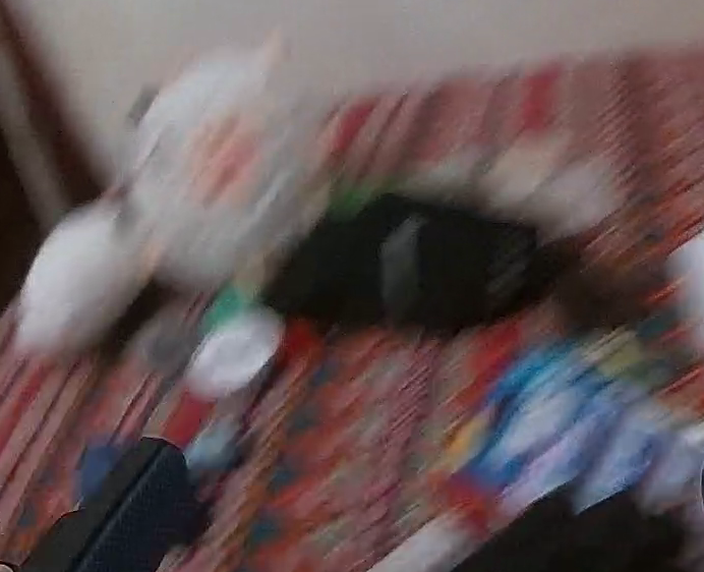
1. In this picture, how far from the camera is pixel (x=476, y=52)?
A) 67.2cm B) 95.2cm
A
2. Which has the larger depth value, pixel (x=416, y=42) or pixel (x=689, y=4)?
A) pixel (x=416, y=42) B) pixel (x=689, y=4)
A
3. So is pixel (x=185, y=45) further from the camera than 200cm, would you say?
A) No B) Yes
A
